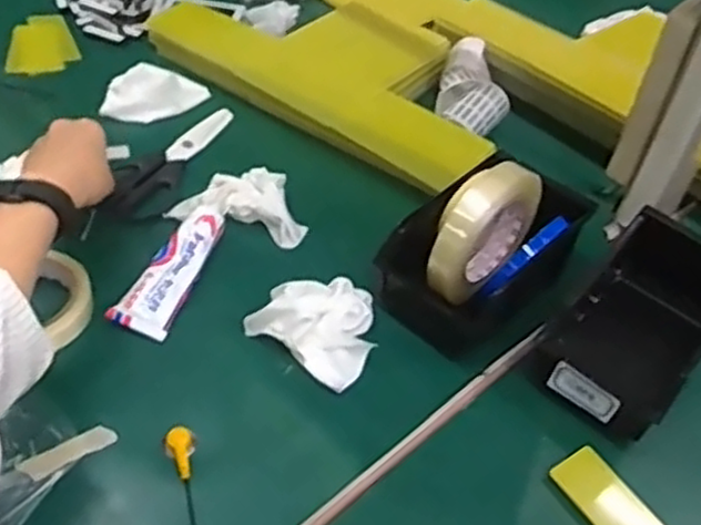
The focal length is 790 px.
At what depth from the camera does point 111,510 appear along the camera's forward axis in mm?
513

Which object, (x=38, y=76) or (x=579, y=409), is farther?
(x=38, y=76)

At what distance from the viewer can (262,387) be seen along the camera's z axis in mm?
583

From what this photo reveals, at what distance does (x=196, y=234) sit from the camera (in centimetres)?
66.0

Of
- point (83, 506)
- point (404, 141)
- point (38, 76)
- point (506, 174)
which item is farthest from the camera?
point (38, 76)

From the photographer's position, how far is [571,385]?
565 mm

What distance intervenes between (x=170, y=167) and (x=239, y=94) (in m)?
0.13

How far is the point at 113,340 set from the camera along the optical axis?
60.1 centimetres

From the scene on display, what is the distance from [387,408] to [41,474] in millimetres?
240

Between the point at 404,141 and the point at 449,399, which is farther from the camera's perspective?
the point at 404,141

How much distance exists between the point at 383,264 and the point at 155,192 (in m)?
0.23

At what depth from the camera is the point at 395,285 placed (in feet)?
2.08

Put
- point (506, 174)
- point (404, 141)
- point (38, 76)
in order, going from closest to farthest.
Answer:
point (506, 174) < point (404, 141) < point (38, 76)

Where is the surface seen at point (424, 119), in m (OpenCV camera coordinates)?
(0.072, -0.141, 0.773)

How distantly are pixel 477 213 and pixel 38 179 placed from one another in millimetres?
318

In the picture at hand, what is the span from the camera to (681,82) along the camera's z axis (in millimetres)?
608

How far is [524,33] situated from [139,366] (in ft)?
1.85

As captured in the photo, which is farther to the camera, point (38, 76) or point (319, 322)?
point (38, 76)

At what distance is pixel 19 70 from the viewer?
0.84 metres

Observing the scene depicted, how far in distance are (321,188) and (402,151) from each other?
85mm

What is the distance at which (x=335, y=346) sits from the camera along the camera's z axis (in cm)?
59.9

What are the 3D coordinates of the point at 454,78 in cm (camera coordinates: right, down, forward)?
(10.6, -18.8, 80.2)

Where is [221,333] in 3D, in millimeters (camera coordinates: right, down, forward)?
(-100, 56, 612)
